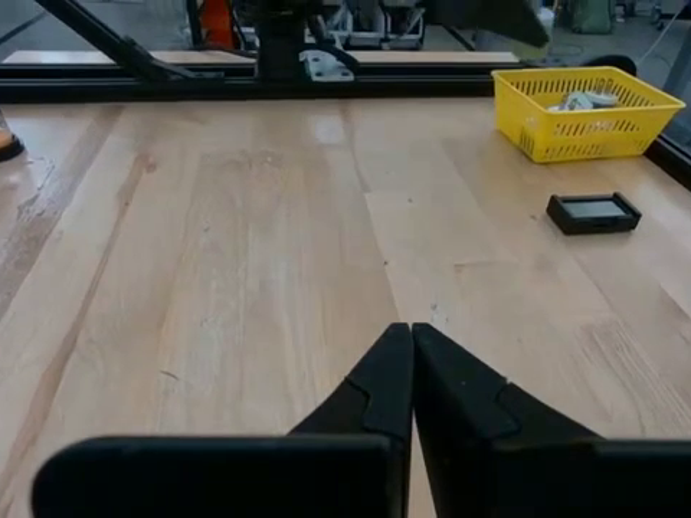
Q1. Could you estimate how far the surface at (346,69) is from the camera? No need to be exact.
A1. From the lens, the surface at (346,69) is about 576mm away.

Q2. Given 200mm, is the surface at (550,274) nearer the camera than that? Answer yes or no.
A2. no

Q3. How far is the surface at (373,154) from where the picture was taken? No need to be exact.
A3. Measured from the camera, the surface at (373,154) is 462mm away.

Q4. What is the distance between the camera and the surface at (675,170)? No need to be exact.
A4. Looking through the camera, the surface at (675,170) is about 439mm away.

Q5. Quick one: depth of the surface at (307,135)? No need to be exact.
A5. The scene depth at the surface at (307,135) is 489mm.

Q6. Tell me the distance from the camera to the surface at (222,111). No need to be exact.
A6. From the lens, the surface at (222,111) is about 533mm away.

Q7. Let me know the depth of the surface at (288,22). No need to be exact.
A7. In camera coordinates, the surface at (288,22) has a depth of 516mm.

